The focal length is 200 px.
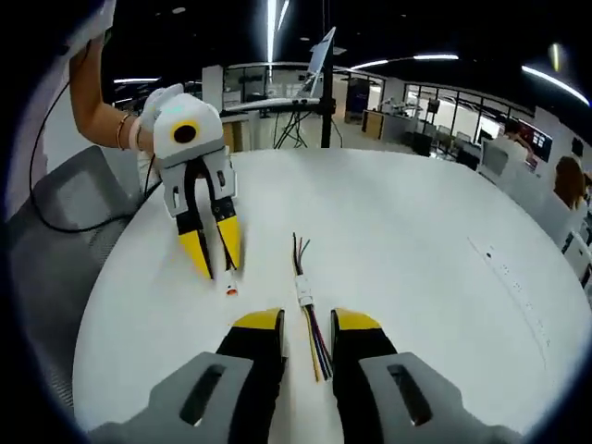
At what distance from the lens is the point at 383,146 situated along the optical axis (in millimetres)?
3944

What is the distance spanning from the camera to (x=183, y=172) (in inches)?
6.89

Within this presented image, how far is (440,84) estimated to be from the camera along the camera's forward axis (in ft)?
11.78

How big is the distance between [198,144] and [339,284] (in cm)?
19.8

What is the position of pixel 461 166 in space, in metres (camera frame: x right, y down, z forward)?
(0.728, -0.263, 0.650)

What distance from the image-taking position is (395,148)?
156.50 inches

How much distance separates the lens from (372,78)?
481.1 centimetres

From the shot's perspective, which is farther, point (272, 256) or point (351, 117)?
point (351, 117)

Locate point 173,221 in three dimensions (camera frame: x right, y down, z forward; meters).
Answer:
(-0.200, -0.004, 0.253)

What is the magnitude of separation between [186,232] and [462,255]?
35.0 cm

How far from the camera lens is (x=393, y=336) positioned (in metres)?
0.14

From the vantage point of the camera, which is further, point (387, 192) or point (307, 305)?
point (387, 192)

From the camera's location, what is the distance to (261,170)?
409 millimetres

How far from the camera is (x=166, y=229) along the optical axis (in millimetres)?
237

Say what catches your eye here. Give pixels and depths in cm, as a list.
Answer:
- tripod (324, 92): 54.2 cm
- connector (230, 290): 16.9 cm

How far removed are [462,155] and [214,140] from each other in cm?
487.9

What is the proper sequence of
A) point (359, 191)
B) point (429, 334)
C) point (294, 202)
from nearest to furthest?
point (429, 334), point (294, 202), point (359, 191)

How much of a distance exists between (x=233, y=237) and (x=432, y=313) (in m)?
0.21
